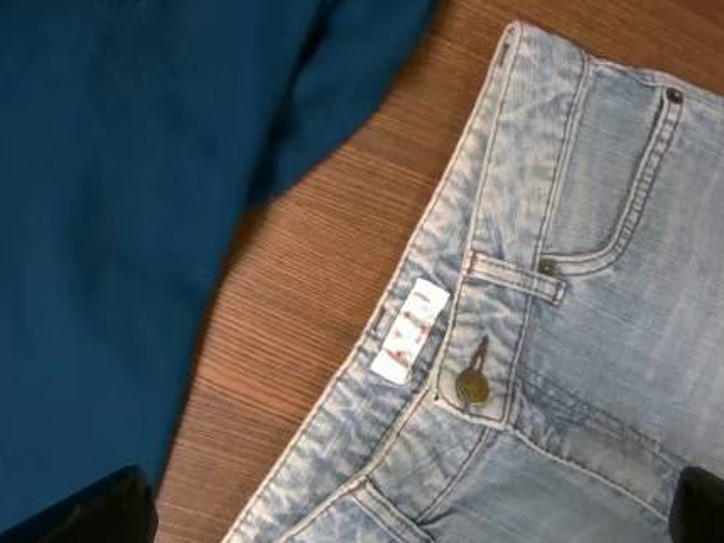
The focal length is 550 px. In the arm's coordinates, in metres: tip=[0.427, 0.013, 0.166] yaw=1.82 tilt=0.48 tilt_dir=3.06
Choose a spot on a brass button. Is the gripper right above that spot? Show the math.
Brass button: pixel (471, 383)
Spot straight below the gripper: (356, 368)
Gap right in the picture ≈ 0.057 m
Gap up in the picture ≈ -0.008 m
Picture right, in the arm's axes = (cos(yaw), sin(yaw)) = (cos(1.82), sin(1.82)) = (-0.247, 0.969)
Picture up, in the arm's axes = (-sin(yaw), cos(yaw)) = (-0.969, -0.247)
Move = gap right × picture right + gap up × picture up = 0.057 × (-0.247, 0.969) + (-0.008) × (-0.969, -0.247) = (-0.006, 0.057) m
Target = tip + move = (0.427, 0.013) + (-0.006, 0.057) = (0.421, 0.070) m
Distance to move = √((-0.006)² + 0.057²) = 0.057 m
Lined up (within 0.02 m)? 0.057 ≥ 0.02, so no
